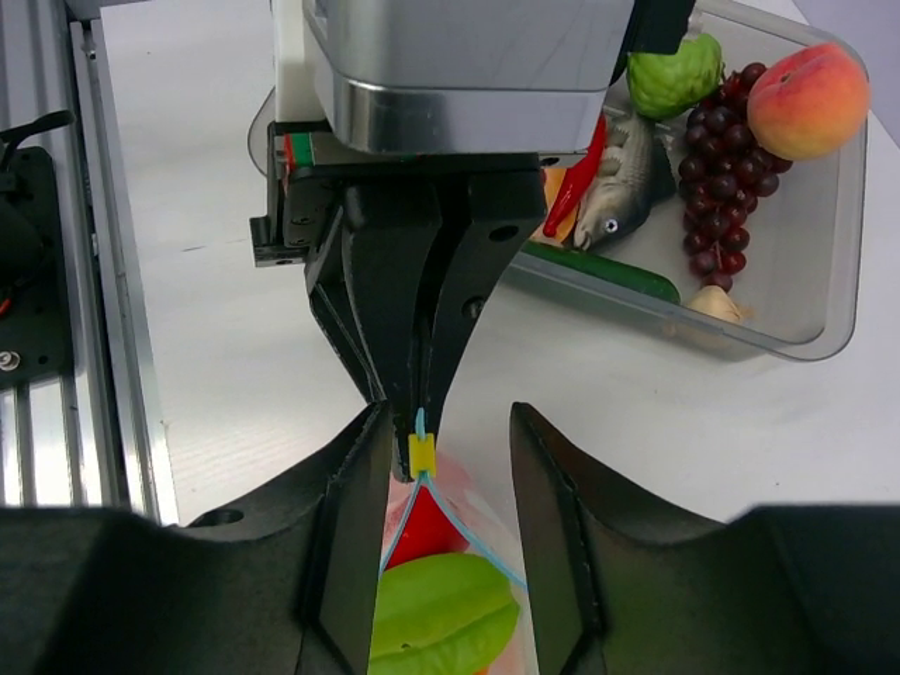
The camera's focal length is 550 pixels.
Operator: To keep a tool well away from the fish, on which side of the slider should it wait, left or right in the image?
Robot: left
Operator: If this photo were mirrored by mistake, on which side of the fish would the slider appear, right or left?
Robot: right
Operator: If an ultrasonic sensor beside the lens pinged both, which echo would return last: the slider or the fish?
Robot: the fish
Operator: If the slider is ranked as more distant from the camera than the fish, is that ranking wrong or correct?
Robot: wrong
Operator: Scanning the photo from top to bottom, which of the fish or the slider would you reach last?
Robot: the slider
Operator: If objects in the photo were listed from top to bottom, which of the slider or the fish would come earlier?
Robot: the fish
